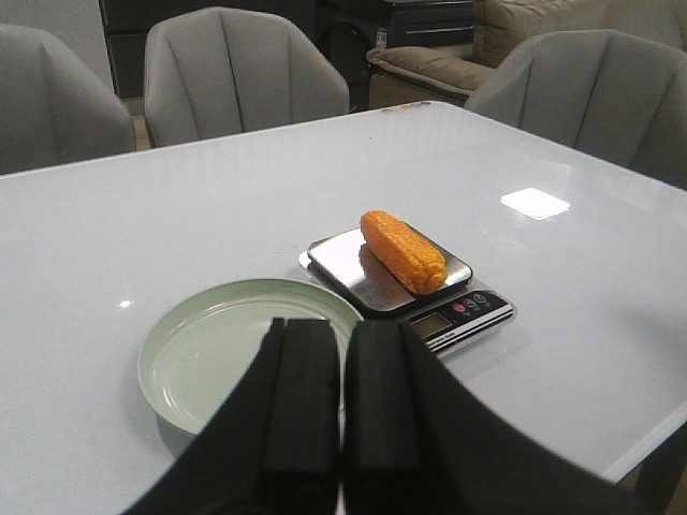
- Which is more close to camera, the point at 368,341 or the point at 573,307? Use a full sentence.
- In the depth comparison of the point at 368,341 and the point at 573,307, the closer one is the point at 368,341.
- How far does the point at 221,207 lie from the point of view of this shot? No need to be exact. Use a full sentence.
- The point at 221,207 lies at roughly 73 centimeters from the camera.
- How far is the point at 630,132 located from the point at 368,341? No need to be exact. Use a full sentence.
- The point at 630,132 and the point at 368,341 are 121 centimeters apart.
- Can you tell if the point at 630,132 is more than 70 centimeters away from the camera? Answer yes or no.
- Yes
- What depth does the camera see the point at 140,395 at? No need to be exact. Use a full sentence.
- Along the camera's viewing axis, the point at 140,395 is 44 centimeters out.
- Camera distance of the point at 629,149? No need to be exact. Use a full sentence.
- The range from the camera to the point at 629,149 is 114 centimeters.
- What depth would a depth sensor at the camera report for the point at 96,123? No need to be exact. Use a full sentence.
- The estimated depth of the point at 96,123 from the camera is 102 centimeters.
- Between the point at 573,307 and the point at 96,123, what's the distance? No need to be exact. Use a full sentence.
- distance from the point at 573,307 to the point at 96,123 is roughly 90 centimeters
